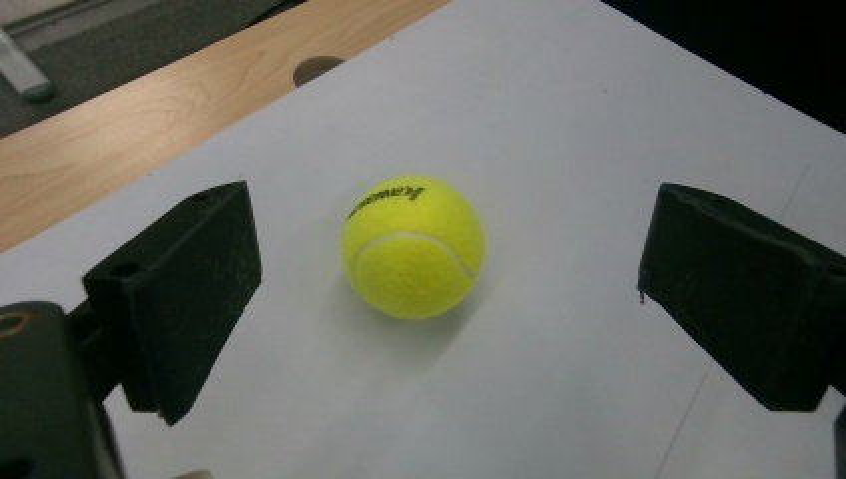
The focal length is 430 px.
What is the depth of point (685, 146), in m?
0.317
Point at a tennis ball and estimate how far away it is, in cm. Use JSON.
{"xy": [412, 248], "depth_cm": 17.4}
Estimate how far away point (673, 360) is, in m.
0.227
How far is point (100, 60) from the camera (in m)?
1.195
